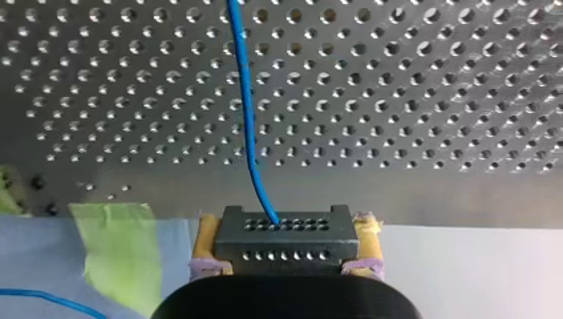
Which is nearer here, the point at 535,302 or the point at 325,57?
the point at 325,57

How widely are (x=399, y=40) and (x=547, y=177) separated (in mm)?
167

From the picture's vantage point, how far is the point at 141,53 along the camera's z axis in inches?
10.13

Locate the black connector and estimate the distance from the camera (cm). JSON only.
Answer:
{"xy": [286, 242], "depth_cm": 11.0}

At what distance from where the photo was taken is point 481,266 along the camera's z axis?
37.6 centimetres

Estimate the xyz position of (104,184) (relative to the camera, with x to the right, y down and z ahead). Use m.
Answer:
(-0.147, 0.011, 0.330)

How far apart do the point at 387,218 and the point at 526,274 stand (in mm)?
161

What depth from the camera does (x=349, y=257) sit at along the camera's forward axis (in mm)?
112

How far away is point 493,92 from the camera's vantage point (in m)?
0.265

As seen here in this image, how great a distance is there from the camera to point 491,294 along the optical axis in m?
0.406

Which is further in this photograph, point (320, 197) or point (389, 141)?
point (320, 197)

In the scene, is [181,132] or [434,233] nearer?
[181,132]

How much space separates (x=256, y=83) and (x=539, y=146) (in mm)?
207

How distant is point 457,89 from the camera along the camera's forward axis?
26.3cm

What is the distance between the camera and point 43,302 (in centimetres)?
44.9

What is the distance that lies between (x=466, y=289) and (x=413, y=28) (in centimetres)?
27.9

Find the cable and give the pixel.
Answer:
[246, 113]

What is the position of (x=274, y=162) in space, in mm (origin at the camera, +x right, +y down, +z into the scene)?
(-7, -6, 308)

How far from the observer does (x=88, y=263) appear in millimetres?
373
